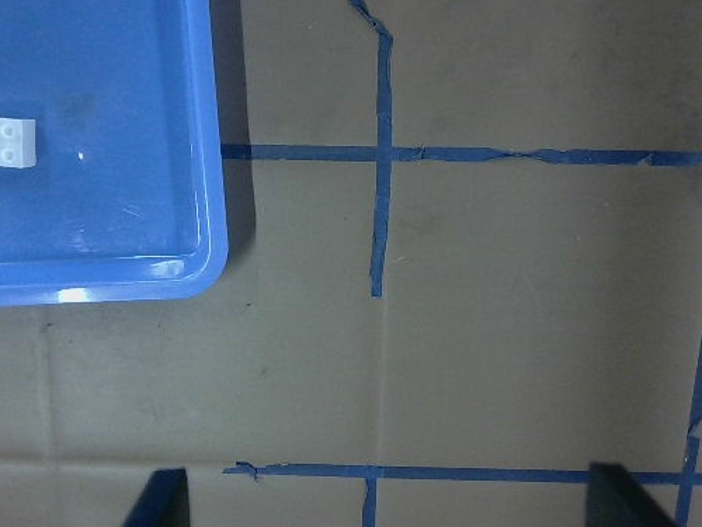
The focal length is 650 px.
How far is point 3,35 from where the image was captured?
426 millimetres

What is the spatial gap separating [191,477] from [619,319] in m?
0.339

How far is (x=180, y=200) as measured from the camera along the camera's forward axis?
0.452m

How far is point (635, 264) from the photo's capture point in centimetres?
46.3

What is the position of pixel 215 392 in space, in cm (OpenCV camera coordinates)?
(-10.1, 9.6, 48.6)

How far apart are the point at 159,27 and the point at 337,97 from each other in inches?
4.97

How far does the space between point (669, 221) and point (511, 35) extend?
0.552 ft

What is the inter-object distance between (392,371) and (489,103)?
202 millimetres

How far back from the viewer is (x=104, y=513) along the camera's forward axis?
51.0 centimetres

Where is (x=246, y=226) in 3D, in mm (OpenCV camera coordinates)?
(-73, -26, 456)

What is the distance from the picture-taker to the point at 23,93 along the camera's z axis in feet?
1.426

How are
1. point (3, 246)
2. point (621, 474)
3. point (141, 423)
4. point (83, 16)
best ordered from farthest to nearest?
1. point (141, 423)
2. point (3, 246)
3. point (83, 16)
4. point (621, 474)

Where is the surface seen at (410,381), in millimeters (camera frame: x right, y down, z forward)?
(44, 87, 483)

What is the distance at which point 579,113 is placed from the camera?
0.438 meters

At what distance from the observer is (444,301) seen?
0.469 metres

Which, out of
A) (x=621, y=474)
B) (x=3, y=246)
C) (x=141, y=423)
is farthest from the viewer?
(x=141, y=423)

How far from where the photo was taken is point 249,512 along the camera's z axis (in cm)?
50.9

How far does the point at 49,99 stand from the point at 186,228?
126mm

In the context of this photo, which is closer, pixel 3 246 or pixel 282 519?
pixel 3 246

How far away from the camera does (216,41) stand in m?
0.427

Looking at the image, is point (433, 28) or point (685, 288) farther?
point (685, 288)

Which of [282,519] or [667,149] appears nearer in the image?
[667,149]

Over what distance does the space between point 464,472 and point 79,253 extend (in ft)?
1.070
